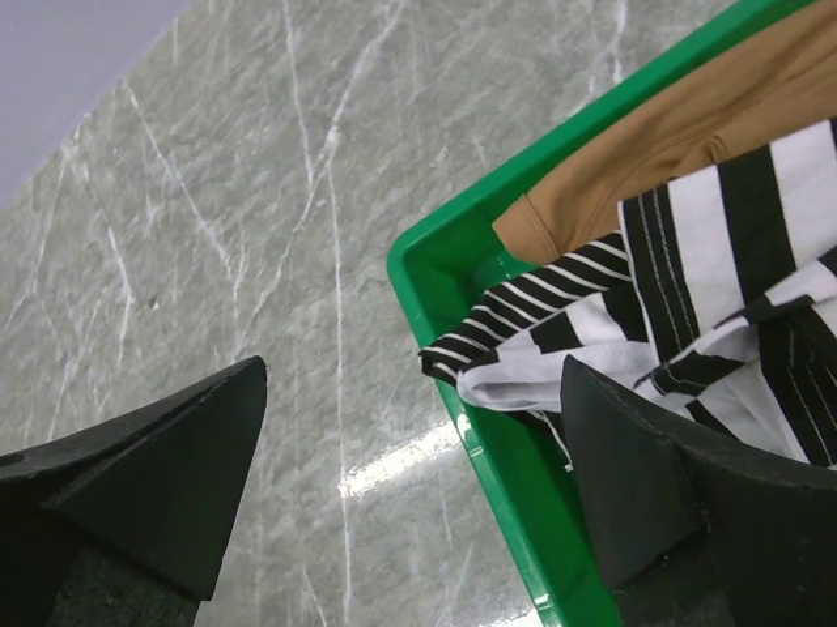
> The green tray at (449, 257) is the target. Which way does the tan cloth at (772, 85) have to move in the image to reach it, right or left?
left
> Which way in the image, up or down, should the robot move the tan cloth at (772, 85) to put it at the green tray at (449, 257)?
down
> After the gripper moves 36 cm in its pointing direction, are the fingertips short of the point level with the tan cloth at (772, 85)?
no
